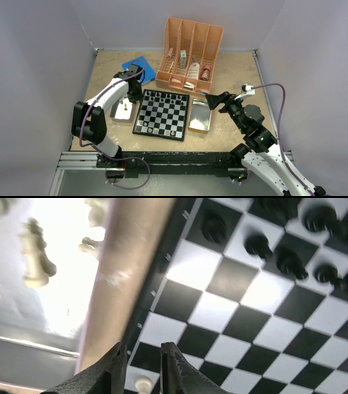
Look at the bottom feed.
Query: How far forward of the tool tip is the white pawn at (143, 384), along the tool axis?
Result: 0.026 m ahead.
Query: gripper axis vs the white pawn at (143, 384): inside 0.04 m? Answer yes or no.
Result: no
